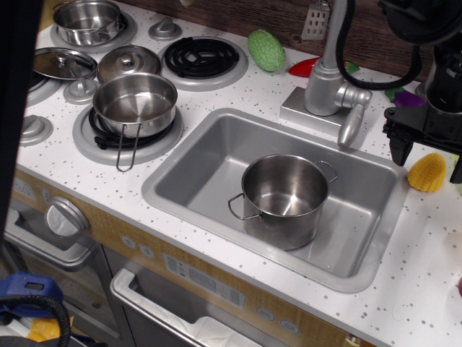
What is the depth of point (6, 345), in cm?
25.5
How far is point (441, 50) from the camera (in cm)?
33.0
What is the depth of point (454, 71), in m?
0.320
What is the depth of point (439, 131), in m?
0.380
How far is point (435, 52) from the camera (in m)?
0.329
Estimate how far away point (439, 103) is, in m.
0.348
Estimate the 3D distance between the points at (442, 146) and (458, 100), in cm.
7.9
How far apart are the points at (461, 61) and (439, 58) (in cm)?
1.9
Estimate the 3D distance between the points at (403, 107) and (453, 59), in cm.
8.5
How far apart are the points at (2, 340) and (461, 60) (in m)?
0.360
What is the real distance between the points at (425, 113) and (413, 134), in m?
0.022
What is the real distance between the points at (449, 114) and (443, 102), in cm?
1.1
